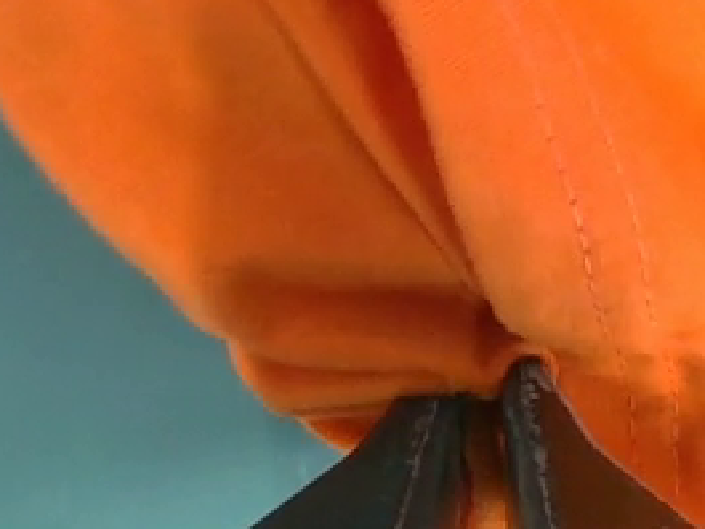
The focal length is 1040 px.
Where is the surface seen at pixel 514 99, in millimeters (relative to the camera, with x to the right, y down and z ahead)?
(18, -18, 110)

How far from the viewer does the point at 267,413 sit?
136 mm

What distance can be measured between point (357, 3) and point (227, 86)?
1.7 centimetres

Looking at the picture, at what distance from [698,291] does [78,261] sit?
0.234 ft

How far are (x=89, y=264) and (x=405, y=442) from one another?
1.62 inches

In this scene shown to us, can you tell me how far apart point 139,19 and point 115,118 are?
1.1 cm

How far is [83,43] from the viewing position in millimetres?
110

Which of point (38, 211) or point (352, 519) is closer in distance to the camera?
point (352, 519)

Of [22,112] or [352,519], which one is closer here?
[352,519]

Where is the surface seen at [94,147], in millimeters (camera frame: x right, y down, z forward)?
(-27, -12, 113)

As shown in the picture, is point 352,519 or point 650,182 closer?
point 352,519

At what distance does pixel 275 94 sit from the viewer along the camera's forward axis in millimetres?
116

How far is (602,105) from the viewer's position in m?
0.11

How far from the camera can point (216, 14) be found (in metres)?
0.11

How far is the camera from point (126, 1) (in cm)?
11.0

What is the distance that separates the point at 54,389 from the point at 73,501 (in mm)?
16

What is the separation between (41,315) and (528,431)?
0.06 m

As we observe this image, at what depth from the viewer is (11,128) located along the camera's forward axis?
0.365 ft

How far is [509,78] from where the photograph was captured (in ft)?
0.36

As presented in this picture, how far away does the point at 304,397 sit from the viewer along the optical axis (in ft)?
0.41

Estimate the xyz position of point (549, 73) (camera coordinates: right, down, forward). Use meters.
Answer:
(0.021, -0.021, 0.110)
